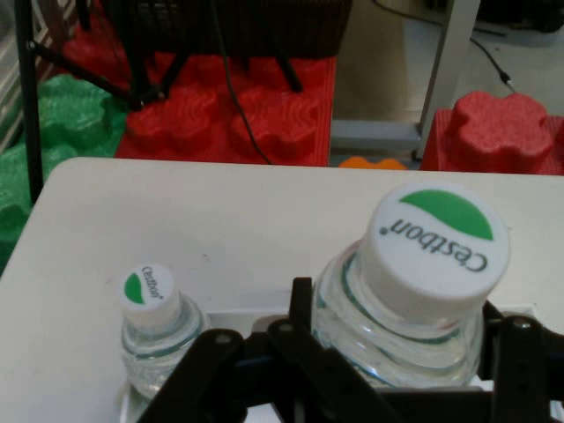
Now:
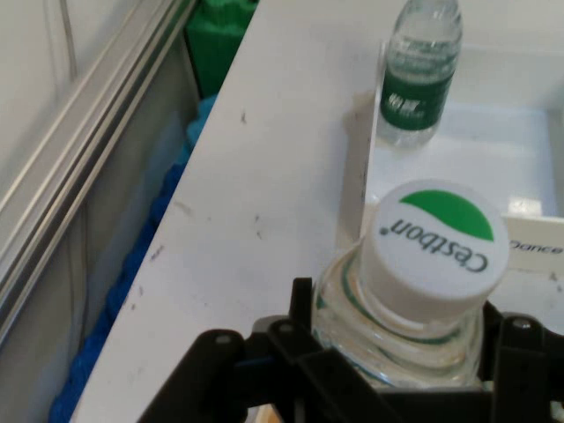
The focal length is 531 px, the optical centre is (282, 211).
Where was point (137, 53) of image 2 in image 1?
out of view
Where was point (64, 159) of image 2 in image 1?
out of view
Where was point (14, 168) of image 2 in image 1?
out of view
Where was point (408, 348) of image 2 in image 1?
moved
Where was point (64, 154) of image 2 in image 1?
out of view
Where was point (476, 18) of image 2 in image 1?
[283, 223]
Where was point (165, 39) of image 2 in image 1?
out of view
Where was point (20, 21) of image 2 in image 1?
out of view
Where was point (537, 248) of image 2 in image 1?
out of view
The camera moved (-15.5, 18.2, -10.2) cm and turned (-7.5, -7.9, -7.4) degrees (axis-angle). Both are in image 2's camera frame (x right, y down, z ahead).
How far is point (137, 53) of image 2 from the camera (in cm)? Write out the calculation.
In image 1: out of view, so can't triangulate
Depth by eye ≈ 69.5 cm
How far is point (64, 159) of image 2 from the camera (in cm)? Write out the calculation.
In image 1: out of view, so can't triangulate
Depth by eye ≈ 59.6 cm
